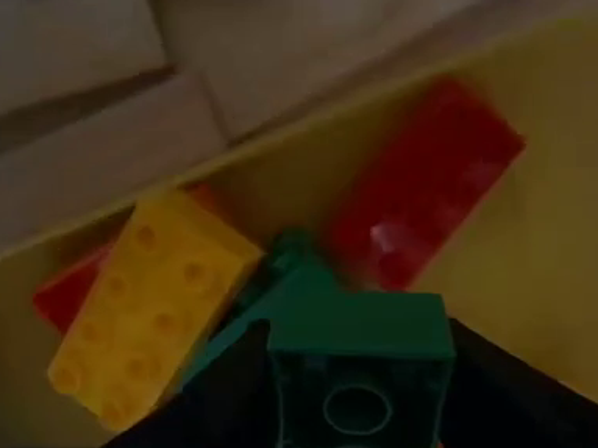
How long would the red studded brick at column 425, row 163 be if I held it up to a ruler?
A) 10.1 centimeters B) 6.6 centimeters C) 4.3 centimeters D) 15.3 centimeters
B) 6.6 centimeters
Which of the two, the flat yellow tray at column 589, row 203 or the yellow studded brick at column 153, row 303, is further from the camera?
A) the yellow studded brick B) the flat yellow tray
B) the flat yellow tray
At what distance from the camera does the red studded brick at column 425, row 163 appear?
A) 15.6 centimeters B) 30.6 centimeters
A) 15.6 centimeters
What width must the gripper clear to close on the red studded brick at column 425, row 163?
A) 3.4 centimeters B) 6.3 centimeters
A) 3.4 centimeters
